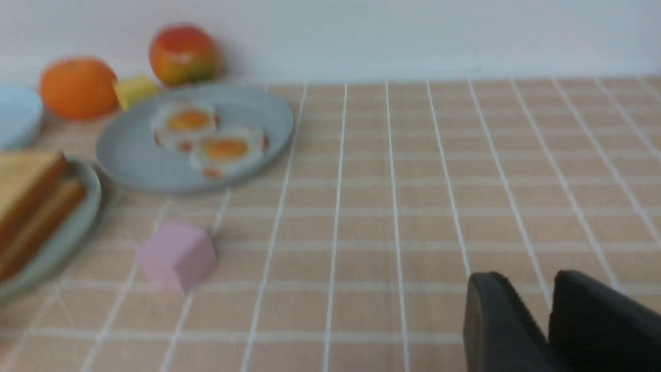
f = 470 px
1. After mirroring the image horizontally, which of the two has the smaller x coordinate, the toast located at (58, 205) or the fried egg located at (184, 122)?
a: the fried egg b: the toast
a
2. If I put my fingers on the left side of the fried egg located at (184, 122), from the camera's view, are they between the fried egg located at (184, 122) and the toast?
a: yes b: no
a
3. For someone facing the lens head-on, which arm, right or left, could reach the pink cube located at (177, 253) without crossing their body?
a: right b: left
a
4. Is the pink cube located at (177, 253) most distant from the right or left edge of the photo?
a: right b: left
a
